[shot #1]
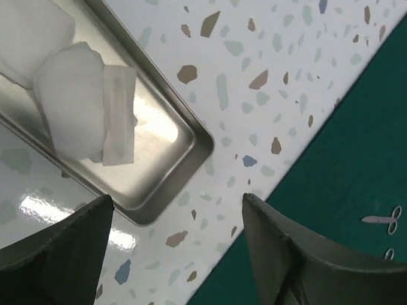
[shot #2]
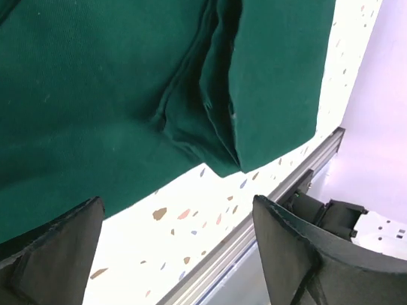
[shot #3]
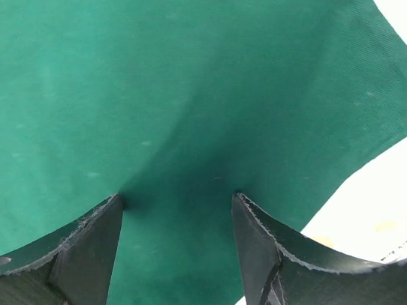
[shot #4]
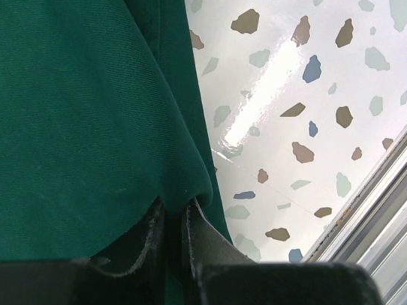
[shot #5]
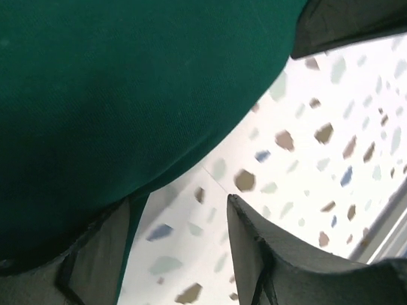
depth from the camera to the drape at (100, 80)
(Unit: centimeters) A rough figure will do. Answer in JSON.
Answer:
{"value_cm": 10}
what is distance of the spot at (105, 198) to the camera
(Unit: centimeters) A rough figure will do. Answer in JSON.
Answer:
{"value_cm": 12}
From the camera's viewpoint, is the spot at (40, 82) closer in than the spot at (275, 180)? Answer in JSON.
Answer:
{"value": true}
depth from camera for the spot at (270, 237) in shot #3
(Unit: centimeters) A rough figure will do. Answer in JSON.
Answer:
{"value_cm": 9}
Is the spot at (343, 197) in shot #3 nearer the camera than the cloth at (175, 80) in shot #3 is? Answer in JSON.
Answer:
{"value": false}
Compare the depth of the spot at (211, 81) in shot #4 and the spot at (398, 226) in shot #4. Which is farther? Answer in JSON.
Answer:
{"value": "spot at (398, 226) in shot #4"}
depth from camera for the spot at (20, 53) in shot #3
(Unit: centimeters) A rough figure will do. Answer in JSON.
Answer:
{"value_cm": 14}
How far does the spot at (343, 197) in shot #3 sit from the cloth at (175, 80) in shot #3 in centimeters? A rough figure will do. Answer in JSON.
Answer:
{"value_cm": 12}
